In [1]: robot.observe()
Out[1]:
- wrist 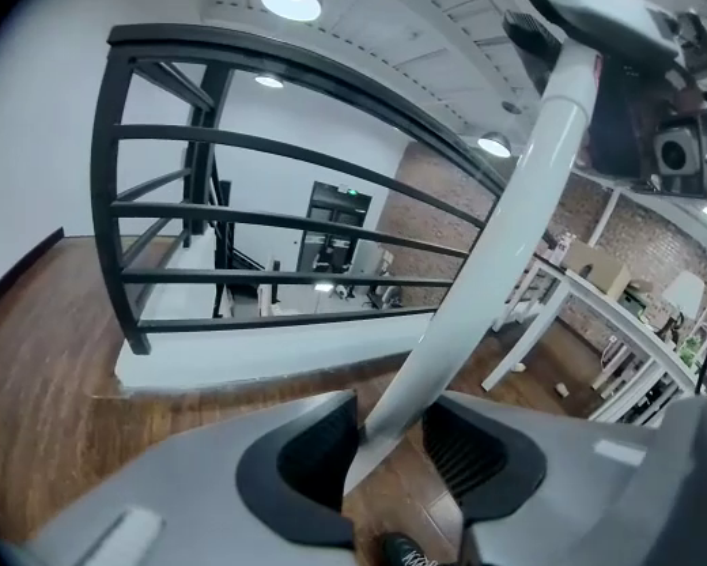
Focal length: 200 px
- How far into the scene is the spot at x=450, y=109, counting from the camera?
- 3.5 m
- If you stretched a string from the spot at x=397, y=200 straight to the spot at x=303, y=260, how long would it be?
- 3.6 m
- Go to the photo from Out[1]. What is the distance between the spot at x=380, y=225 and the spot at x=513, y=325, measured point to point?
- 5.8 m
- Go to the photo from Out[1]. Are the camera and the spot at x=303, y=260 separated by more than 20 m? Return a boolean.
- false
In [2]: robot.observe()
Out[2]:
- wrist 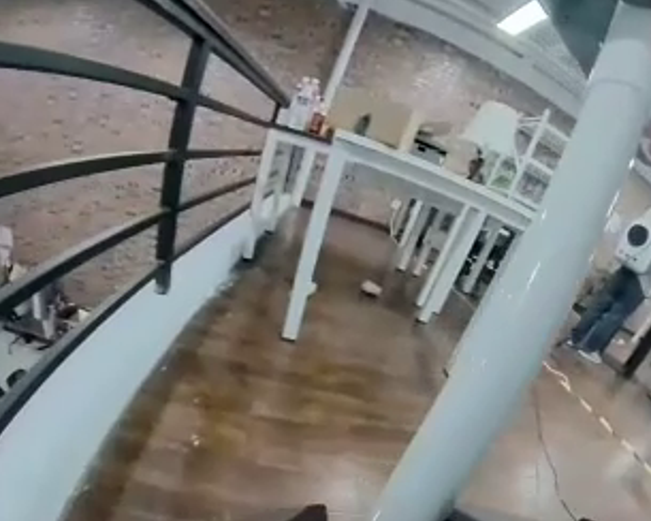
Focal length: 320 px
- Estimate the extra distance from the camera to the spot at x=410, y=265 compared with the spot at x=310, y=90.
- 1.1 m
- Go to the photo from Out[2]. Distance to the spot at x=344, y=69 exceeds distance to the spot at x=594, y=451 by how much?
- 2.5 m
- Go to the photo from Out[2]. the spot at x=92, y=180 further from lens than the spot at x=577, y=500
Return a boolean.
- true
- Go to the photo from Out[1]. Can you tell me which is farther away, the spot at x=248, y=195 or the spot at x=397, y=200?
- the spot at x=397, y=200
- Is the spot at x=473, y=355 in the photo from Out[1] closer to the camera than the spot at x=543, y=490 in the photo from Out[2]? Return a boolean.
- false
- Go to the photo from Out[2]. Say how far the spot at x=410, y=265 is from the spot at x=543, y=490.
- 2.2 m
